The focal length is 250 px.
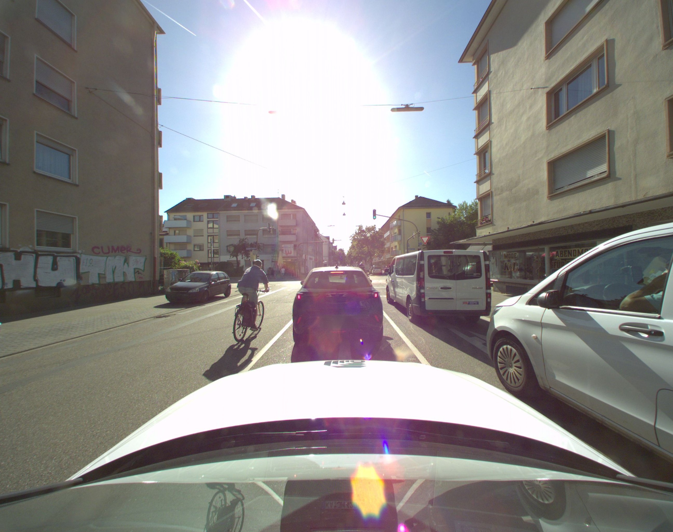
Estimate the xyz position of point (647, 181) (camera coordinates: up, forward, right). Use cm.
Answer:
(221, 678, 824)

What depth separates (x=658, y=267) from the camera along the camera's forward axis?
1677 millimetres

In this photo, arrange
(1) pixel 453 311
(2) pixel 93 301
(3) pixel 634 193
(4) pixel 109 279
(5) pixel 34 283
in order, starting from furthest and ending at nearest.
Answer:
(4) pixel 109 279 → (2) pixel 93 301 → (5) pixel 34 283 → (3) pixel 634 193 → (1) pixel 453 311

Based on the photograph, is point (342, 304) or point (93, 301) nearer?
point (342, 304)

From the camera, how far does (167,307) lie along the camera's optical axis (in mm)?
10275

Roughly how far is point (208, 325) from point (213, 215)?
49726 mm

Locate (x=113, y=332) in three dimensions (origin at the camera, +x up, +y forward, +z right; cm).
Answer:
(-170, 636, -574)

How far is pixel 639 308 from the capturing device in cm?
180

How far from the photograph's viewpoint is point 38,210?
9.04m

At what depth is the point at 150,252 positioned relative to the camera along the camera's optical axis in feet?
46.6

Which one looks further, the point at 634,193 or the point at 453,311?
the point at 634,193

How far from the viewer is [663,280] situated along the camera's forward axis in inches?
65.6

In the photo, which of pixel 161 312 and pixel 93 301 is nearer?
pixel 161 312

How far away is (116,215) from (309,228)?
4338 centimetres

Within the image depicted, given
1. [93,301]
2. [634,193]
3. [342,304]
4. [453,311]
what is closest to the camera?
[342,304]

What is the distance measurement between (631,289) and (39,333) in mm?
10758

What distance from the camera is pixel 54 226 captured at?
31.6 feet

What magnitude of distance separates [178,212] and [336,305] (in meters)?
53.9

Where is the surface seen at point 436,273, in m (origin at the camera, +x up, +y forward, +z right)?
(-0.23, 6.31, 2.38)

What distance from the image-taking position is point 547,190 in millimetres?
10127

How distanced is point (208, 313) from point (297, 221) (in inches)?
1567

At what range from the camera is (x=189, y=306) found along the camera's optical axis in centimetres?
1057

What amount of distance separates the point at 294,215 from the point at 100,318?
4100cm
